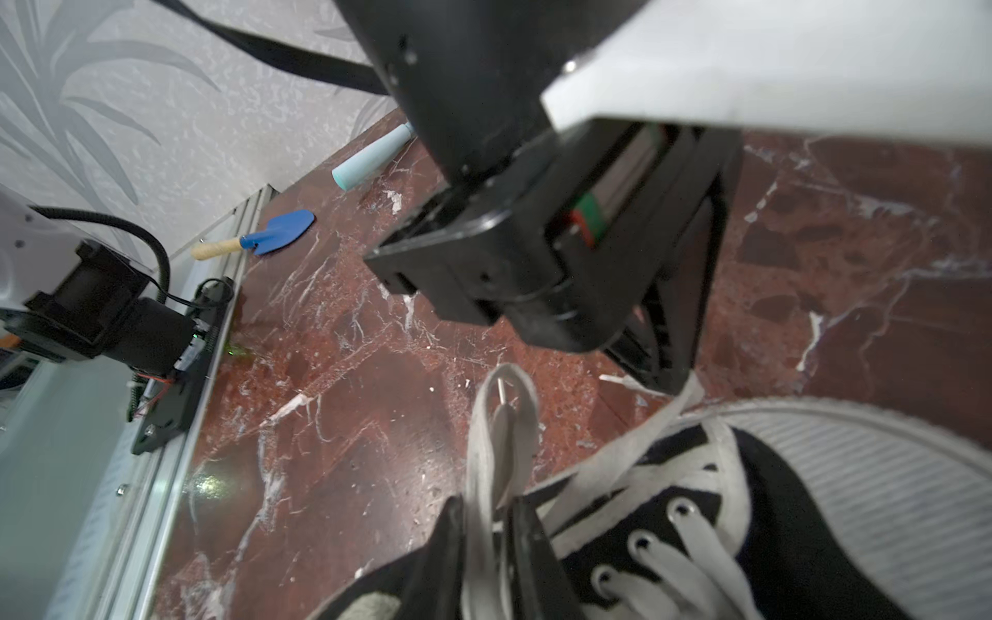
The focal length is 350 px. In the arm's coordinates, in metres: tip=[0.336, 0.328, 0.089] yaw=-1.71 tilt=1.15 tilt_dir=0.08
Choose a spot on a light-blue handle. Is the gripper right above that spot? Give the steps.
Light-blue handle: pixel (377, 153)
Spot straight below the gripper: (479, 512)
Gap right in the picture ≈ -0.161 m
Gap up in the picture ≈ 0.367 m
Picture right, in the arm's axes = (cos(yaw), sin(yaw)) = (cos(-1.71), sin(-1.71)) = (-0.139, -0.990)
Picture up, in the arm's axes = (-sin(yaw), cos(yaw)) = (0.990, -0.139)
Move = gap right × picture right + gap up × picture up = -0.161 × (-0.139, -0.990) + 0.367 × (0.990, -0.139) = (0.386, 0.108) m
New position = tip + move = (0.336, 0.328) + (0.386, 0.108) = (0.722, 0.436) m
Distance to move = √(0.386² + 0.108²) = 0.401 m
Lined up (within 0.02 m)? 0.401 ≥ 0.02, so no
